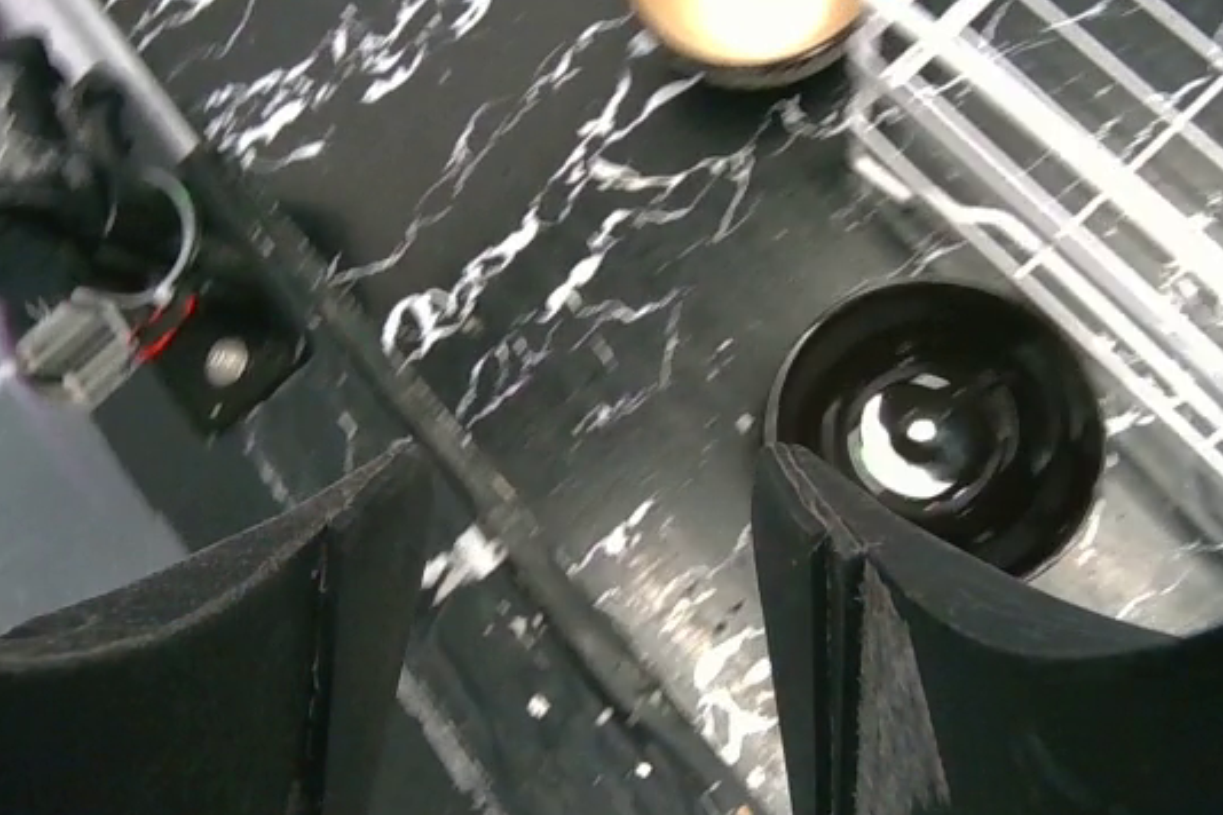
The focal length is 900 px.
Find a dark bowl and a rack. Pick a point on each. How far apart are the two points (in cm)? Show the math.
Dark bowl: at (937, 390), depth ≈ 35.5 cm
Rack: at (1139, 138), depth ≈ 36.0 cm
Difference across the image ≈ 13.2 cm
Depth difference = 36.0 - 35.5 = 0.5 cm
Total distance = √(difference across the image² + depth difference²) = √(13.2² + 0.5²) = 13.2 cm
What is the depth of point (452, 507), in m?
0.40
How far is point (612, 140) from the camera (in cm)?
40.3
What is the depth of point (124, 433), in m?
0.43
